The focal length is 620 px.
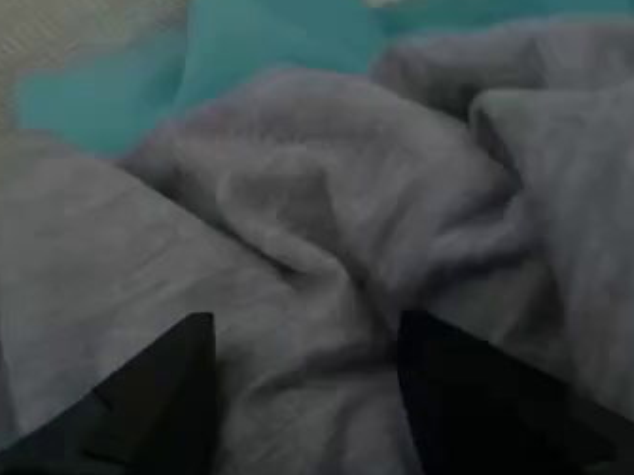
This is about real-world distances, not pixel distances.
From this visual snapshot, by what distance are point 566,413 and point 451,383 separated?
0.69 inches

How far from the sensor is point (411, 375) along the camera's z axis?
101 millimetres

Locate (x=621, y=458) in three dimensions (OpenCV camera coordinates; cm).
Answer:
(2.9, 2.1, 6.3)

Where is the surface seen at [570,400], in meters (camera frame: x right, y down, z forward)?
(0.029, 0.019, 0.076)

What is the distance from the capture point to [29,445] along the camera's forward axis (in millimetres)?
59

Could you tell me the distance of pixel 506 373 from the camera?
82 mm

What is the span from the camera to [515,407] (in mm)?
73

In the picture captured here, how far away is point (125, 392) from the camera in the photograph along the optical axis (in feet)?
0.235

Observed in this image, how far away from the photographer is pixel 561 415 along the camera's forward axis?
7.1 centimetres

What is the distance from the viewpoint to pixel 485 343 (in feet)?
0.305

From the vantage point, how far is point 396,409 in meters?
0.105

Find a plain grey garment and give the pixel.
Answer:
(400,211)
